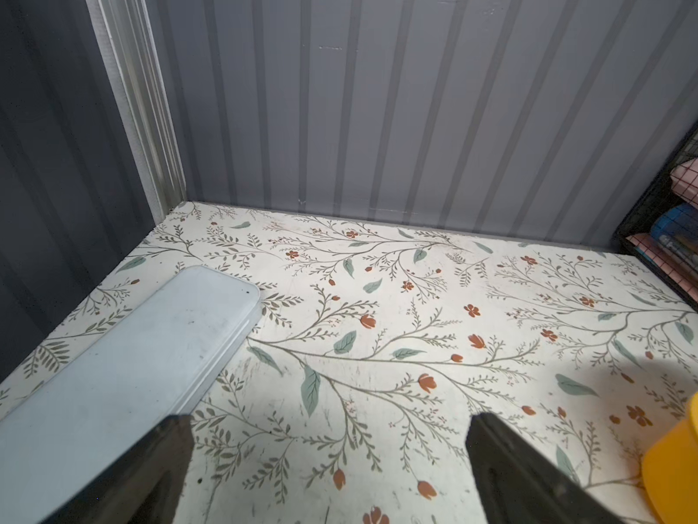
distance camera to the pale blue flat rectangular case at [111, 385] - 18.3 cm.
